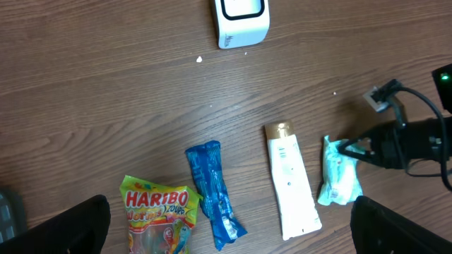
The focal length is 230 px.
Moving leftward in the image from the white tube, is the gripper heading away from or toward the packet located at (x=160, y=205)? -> toward
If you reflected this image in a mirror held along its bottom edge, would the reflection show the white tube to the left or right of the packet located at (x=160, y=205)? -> right
